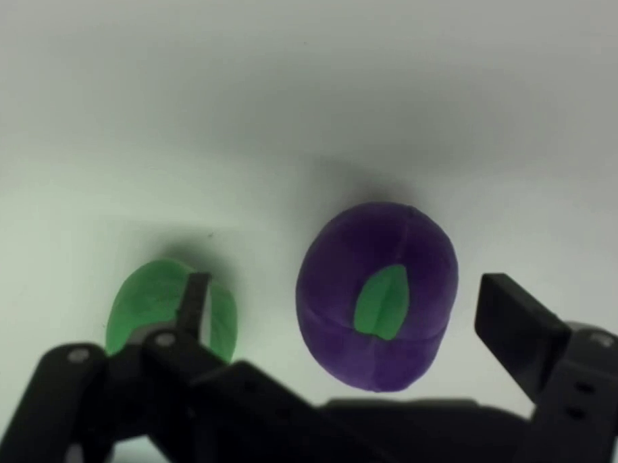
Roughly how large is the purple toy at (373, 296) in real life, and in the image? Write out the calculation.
Physical size ≈ 7.4 cm
Endpoints: (349, 384), (399, 205)
Size in the image = √((399 − 349)² + (384 − 205)²) = 186 px
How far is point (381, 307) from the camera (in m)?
0.178
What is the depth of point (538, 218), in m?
0.228
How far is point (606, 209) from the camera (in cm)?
22.3
